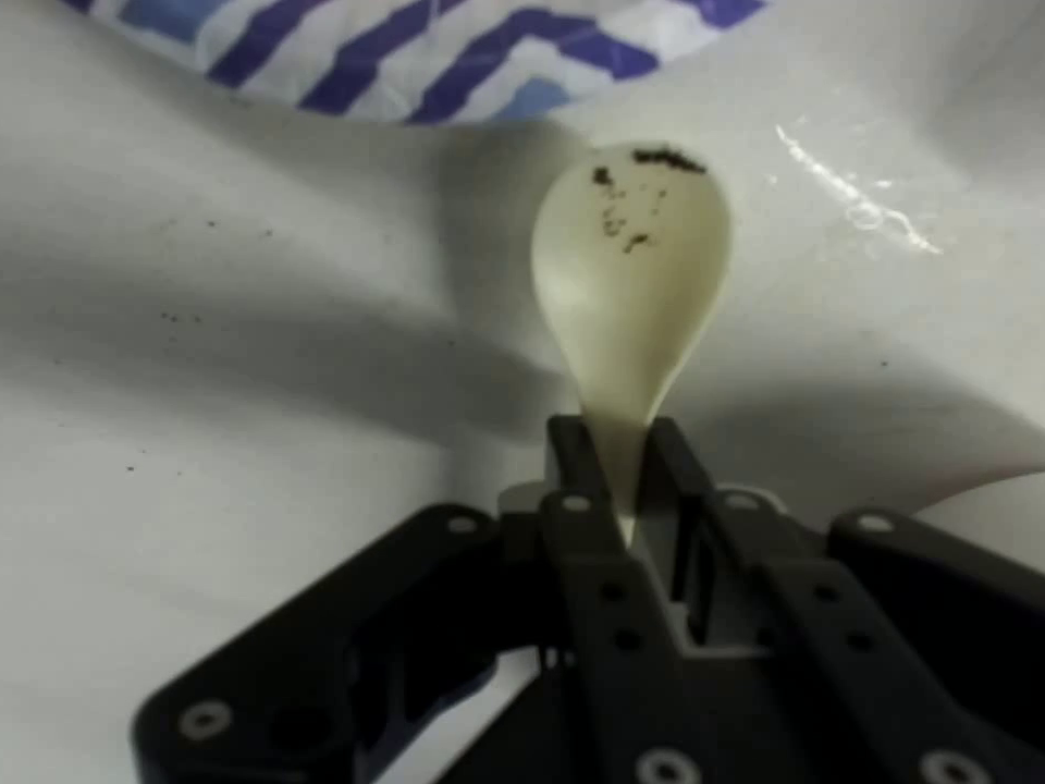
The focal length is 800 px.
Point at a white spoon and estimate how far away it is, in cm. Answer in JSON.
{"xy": [618, 290], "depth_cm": 15.1}
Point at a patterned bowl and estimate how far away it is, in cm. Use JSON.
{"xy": [457, 56], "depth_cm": 10.4}
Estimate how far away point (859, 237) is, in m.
0.160
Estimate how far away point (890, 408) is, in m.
0.186
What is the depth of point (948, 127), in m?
0.146
